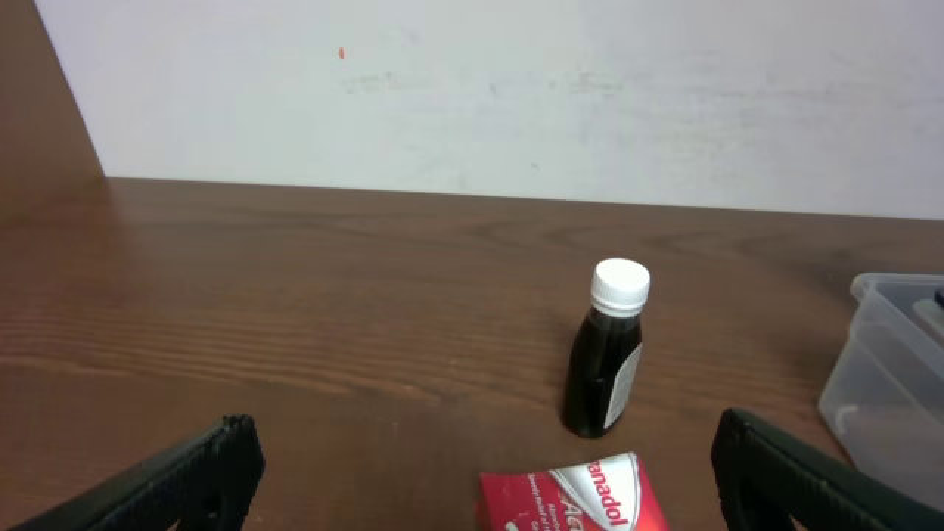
Tell me how wide the white cap is.
=> 29 mm
The bottle width?
=> 38 mm
How far away from the viewer does the red packet sit?
=> 229 mm
